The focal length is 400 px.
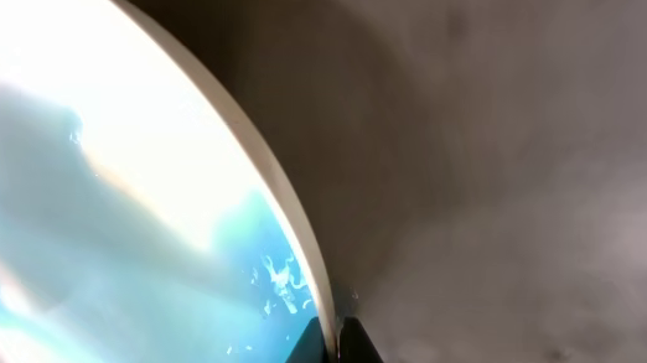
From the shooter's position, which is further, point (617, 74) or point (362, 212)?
point (362, 212)

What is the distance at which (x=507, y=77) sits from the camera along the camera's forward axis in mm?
95

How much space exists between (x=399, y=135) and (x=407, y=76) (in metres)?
0.015

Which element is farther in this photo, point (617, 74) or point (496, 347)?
point (496, 347)

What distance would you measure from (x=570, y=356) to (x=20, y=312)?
0.195 meters

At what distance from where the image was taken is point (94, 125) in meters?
0.120

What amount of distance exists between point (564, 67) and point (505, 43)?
0.049ft

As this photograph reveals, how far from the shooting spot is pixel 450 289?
121 mm

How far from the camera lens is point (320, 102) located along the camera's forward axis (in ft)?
0.353

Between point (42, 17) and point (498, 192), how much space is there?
131 mm

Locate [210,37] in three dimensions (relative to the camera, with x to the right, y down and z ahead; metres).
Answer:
(-0.030, -0.038, 0.108)

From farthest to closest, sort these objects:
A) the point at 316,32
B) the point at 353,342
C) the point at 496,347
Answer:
1. the point at 496,347
2. the point at 316,32
3. the point at 353,342

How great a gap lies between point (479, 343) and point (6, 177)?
0.165 meters

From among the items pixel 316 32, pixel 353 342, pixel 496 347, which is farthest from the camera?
pixel 496 347

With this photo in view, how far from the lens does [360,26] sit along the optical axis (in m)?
0.098

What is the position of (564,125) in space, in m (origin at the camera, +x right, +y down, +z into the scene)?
(0.059, -0.014, 0.096)

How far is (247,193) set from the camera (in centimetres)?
11.4

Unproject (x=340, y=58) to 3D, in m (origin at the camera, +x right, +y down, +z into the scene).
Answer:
(0.004, -0.031, 0.102)

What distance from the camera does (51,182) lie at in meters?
0.133

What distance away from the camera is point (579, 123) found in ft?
0.313

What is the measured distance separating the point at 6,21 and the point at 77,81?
2.3cm

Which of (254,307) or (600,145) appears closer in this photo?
(600,145)

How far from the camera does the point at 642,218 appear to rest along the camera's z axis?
10.0 centimetres
